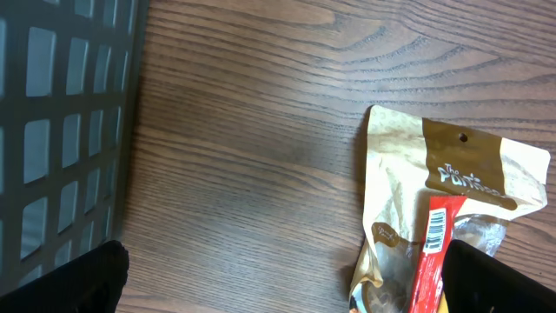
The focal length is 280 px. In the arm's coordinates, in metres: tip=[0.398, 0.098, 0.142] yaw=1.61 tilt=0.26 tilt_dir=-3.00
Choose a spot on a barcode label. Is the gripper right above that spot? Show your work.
Barcode label: pixel (437, 216)
Spot straight below the gripper: (283, 162)
Gap right in the image ≈ 0.109 m
Gap up in the image ≈ -0.025 m
Image right, in the arm's axes = (cos(yaw), sin(yaw)) = (cos(1.61), sin(1.61)) = (-0.039, 0.999)
Image up, in the arm's axes = (-sin(yaw), cos(yaw)) = (-0.999, -0.039)
Move = gap right × image right + gap up × image up = 0.109 × (-0.039, 0.999) + (-0.025) × (-0.999, -0.039) = (0.021, 0.110) m
Goal = tip + move = (0.398, 0.098) + (0.021, 0.110) = (0.419, 0.208) m
Length of the move = √(0.021² + 0.110²) = 0.112 m
Lined up (within 0.02 m)? 0.112 ≥ 0.02, so no
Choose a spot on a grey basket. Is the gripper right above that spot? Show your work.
Grey basket: pixel (72, 39)
Spot straight below the gripper: (283, 162)
Gap right in the image ≈ -0.106 m
Gap up in the image ≈ 0.081 m
Image right, in the arm's axes = (cos(yaw), sin(yaw)) = (cos(1.61), sin(1.61)) = (-0.039, 0.999)
Image up, in the arm's axes = (-sin(yaw), cos(yaw)) = (-0.999, -0.039)
Move = gap right × image right + gap up × image up = -0.106 × (-0.039, 0.999) + 0.081 × (-0.999, -0.039) = (-0.077, -0.109) m
Goal = tip + move = (0.398, 0.098) + (-0.077, -0.109) = (0.321, -0.011) m
Length of the move = √((-0.077)² + (-0.109)²) = 0.133 m
Lined up (within 0.02 m)? 0.133 ≥ 0.02, so no
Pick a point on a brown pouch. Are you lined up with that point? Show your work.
Brown pouch: pixel (433, 157)
Spot straight below the gripper: (283, 162)
Gap right in the image ≈ 0.113 m
Gap up in the image ≈ 0.012 m
Image right, in the arm's axes = (cos(yaw), sin(yaw)) = (cos(1.61), sin(1.61)) = (-0.039, 0.999)
Image up, in the arm's axes = (-sin(yaw), cos(yaw)) = (-0.999, -0.039)
Move = gap right × image right + gap up × image up = 0.113 × (-0.039, 0.999) + 0.012 × (-0.999, -0.039) = (-0.016, 0.112) m
Goal = tip + move = (0.398, 0.098) + (-0.016, 0.112) = (0.382, 0.210) m
Length of the move = √((-0.016)² + 0.112²) = 0.113 m
Lined up (within 0.02 m)? 0.113 ≥ 0.02, so no
